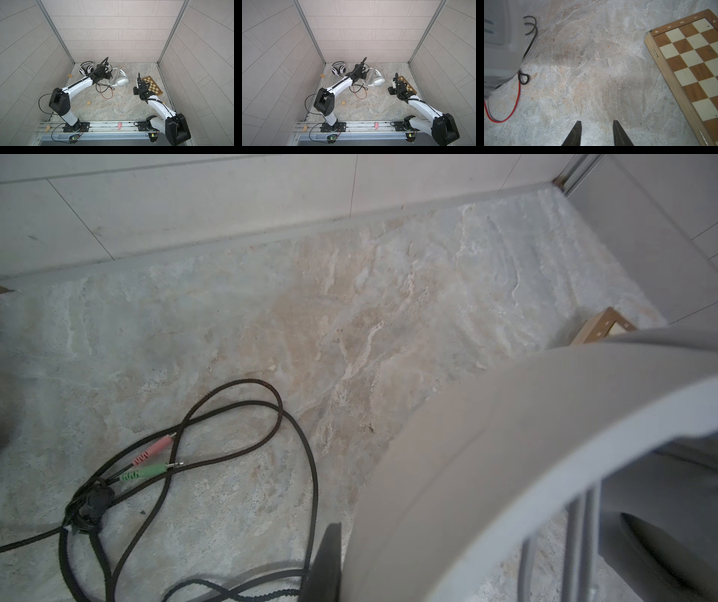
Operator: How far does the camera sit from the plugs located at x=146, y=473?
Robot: 22.6 centimeters, roughly.
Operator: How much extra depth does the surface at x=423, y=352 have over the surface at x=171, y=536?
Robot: Approximately 9.5 centimeters.
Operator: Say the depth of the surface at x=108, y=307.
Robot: Looks like 28.3 centimeters.
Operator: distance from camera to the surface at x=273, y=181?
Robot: That's 32.0 centimeters.
